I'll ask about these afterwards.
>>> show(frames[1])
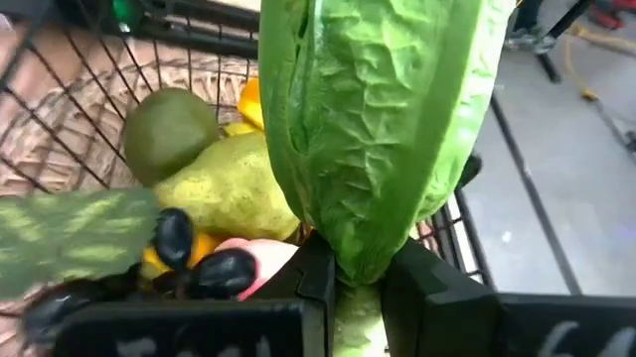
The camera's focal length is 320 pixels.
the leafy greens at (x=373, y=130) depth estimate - 6.8 cm
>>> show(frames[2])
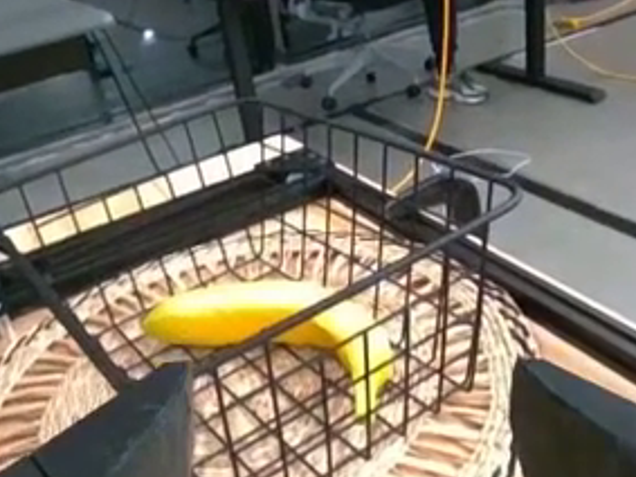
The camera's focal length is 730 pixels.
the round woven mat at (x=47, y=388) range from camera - 48.5 cm
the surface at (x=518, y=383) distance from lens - 10.4 cm
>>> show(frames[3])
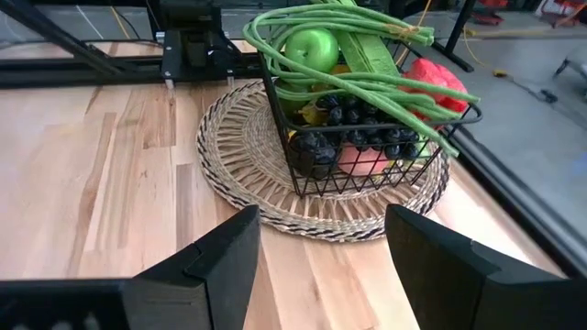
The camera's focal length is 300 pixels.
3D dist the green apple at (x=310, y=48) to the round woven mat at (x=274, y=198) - 21.9 cm
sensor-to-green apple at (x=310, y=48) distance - 42.2 cm
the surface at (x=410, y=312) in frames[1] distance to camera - 6.6 cm
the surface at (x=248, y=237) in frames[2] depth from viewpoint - 63.6 cm
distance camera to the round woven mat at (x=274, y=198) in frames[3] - 36.5 cm
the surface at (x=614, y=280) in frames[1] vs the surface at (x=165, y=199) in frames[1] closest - The surface at (x=165, y=199) in frames[1]
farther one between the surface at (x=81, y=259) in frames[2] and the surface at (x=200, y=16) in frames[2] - The surface at (x=200, y=16) in frames[2]
